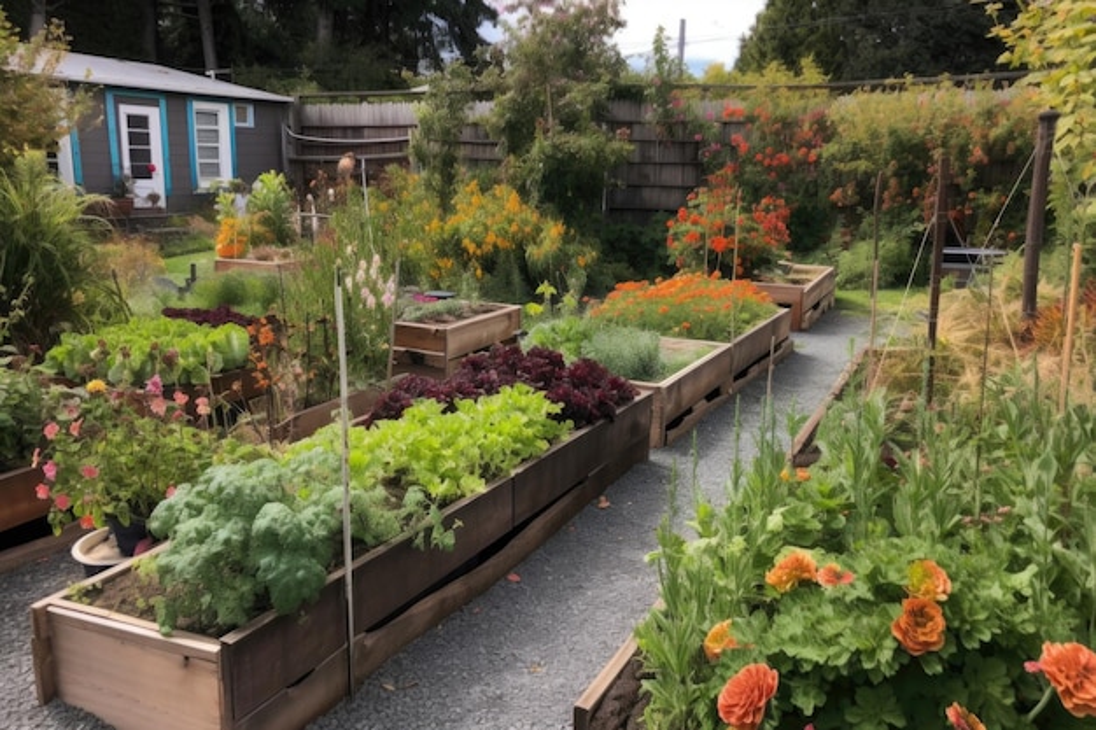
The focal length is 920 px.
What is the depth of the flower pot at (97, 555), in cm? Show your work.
Endpoints: (73, 560), (115, 538)
True size ≈ 15.5 cm
Apparent size = √((115 − 73)² + (560 − 538)²) = 47 px
Depth = focal length × true size ÷ apparent size = 920 × 15.5 ÷ 47 = 303.4 cm
